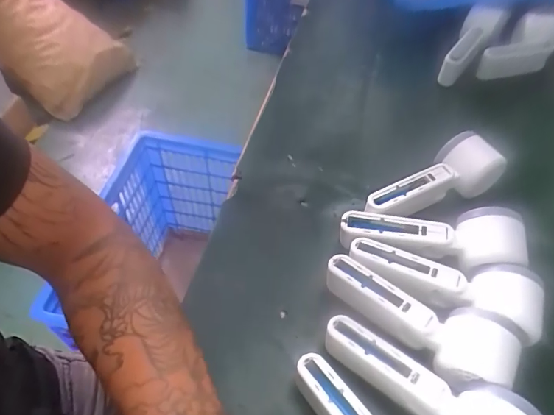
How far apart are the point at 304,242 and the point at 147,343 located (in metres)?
0.20

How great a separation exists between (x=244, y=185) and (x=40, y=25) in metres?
1.20

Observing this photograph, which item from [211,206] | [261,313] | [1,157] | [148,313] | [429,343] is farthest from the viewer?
[211,206]

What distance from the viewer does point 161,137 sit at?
0.90 metres

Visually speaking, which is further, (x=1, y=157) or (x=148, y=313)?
(x=148, y=313)

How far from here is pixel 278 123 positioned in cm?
50.3

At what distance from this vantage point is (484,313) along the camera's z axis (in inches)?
13.73

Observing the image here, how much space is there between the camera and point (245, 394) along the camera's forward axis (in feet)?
1.16

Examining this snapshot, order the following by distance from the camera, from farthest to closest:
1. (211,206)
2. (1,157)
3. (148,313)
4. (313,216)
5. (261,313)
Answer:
(211,206), (313,216), (261,313), (148,313), (1,157)

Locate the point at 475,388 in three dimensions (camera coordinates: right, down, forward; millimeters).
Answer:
(147, 134, 325)

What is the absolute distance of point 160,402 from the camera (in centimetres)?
27.4

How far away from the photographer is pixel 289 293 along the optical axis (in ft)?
1.35

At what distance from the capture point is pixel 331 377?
32.9cm

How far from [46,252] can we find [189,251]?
888 mm

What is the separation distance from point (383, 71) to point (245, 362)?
42.1cm

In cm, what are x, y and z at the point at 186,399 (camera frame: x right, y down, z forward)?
(-5.8, 12.2, 27.8)

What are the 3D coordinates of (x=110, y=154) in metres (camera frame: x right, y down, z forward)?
(-0.511, -0.161, 1.340)

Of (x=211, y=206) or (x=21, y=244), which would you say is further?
(x=211, y=206)

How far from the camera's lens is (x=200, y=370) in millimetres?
302

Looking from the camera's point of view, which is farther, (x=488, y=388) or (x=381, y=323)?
(x=381, y=323)

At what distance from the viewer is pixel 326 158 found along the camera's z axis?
0.52m

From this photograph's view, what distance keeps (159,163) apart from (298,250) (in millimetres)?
616

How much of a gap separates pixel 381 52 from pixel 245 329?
1.245ft
